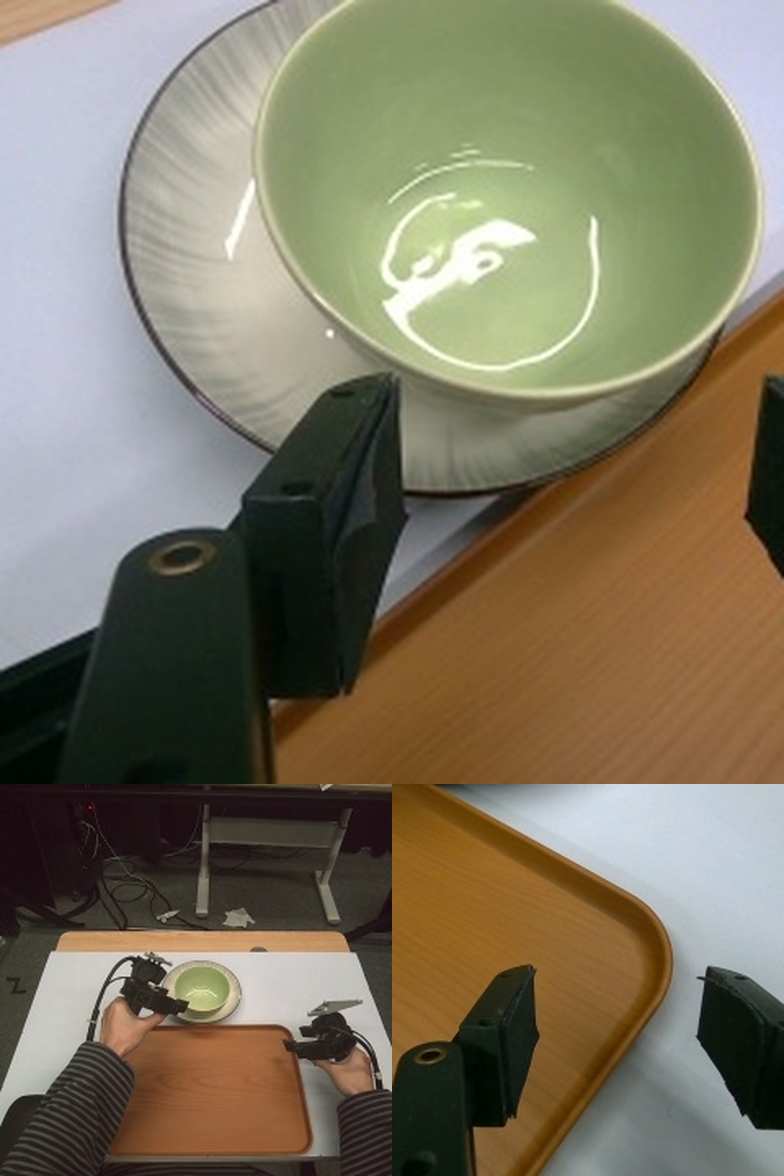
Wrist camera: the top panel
Say the depth of the pale green ceramic bowl located at x=508, y=188. Tell me briefly.
Roughly 236 millimetres from the viewpoint.
Would you say pixel x=416, y=279 lies more than 320 millimetres from where the camera is? Reply YES or NO.
NO.
Pixel x=198, y=289 — depth? Tell me briefly.
Somewhere near 219 millimetres.
